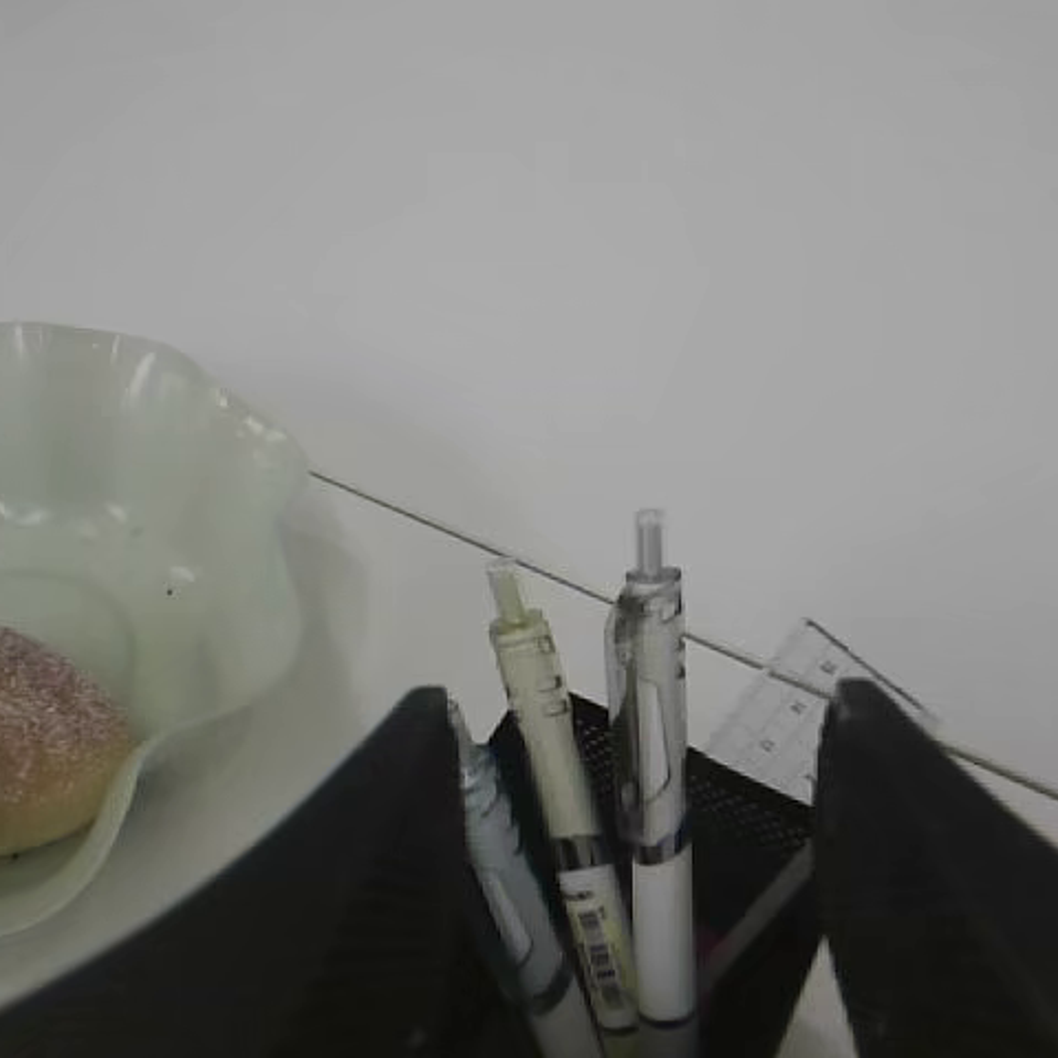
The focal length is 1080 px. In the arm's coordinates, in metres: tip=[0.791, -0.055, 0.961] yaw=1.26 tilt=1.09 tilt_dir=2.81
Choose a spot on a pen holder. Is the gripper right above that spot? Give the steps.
Pen holder: at (754, 893)
Where the gripper would land: (614, 960)
Offset right in the image ≈ 0.027 m
Offset up in the image ≈ 0.013 m
Image right, in the arm's axes = (cos(yaw), sin(yaw)) = (cos(1.26), sin(1.26)) = (0.306, 0.952)
Image up, in the arm's axes = (-sin(yaw), cos(yaw)) = (-0.952, 0.306)
Move = offset right × image right + offset up × image up = 0.027 × (0.306, 0.952) + 0.013 × (-0.952, 0.306) = (-0.004, 0.030) m
Target = tip + move = (0.791, -0.055) + (-0.004, 0.030) = (0.787, -0.025) m
Length of the move = √((-0.004)² + 0.030²) = 0.030 m
Lined up (within 0.02 m)? 0.030 ≥ 0.02, so no
